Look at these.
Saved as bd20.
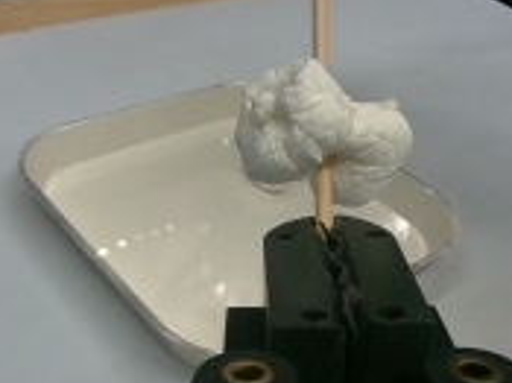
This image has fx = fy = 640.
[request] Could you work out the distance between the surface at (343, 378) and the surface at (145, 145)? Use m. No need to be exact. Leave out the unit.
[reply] 0.25
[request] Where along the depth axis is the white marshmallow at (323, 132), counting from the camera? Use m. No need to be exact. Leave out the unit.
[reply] 0.12
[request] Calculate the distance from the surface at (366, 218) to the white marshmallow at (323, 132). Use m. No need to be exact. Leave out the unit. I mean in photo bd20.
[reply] 0.18
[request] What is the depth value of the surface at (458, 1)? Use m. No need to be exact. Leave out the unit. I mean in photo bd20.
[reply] 0.57
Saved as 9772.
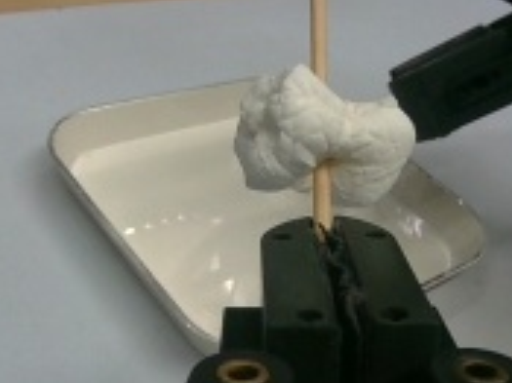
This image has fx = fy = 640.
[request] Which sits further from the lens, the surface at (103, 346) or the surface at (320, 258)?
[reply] surface at (103, 346)
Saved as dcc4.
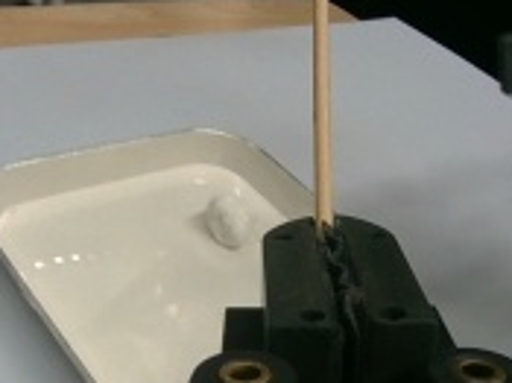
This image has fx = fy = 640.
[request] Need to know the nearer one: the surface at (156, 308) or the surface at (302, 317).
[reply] surface at (302, 317)
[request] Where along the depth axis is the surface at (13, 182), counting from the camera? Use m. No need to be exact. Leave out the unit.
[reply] 0.28
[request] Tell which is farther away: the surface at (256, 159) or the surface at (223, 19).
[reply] surface at (223, 19)
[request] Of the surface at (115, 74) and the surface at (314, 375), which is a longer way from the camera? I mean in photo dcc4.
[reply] surface at (115, 74)
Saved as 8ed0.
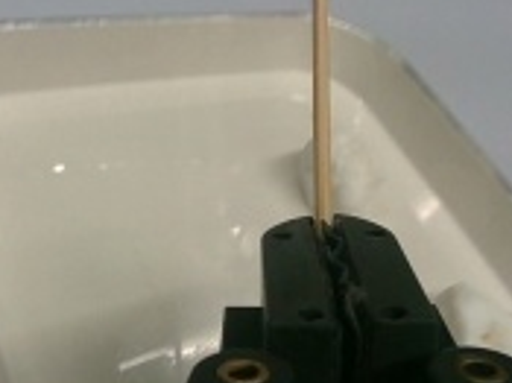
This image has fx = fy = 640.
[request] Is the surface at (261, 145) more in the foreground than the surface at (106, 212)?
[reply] No
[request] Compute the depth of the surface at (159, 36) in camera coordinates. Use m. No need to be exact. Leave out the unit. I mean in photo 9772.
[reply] 0.40
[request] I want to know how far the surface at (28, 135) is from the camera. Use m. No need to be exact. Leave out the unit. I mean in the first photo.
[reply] 0.31
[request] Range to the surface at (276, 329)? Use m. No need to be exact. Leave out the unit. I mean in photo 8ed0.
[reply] 0.08
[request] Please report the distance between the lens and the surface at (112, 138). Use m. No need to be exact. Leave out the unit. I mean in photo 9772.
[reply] 0.30
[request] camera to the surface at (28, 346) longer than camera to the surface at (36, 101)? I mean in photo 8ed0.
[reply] No
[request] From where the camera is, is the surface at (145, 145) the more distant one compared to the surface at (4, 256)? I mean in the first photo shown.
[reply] Yes
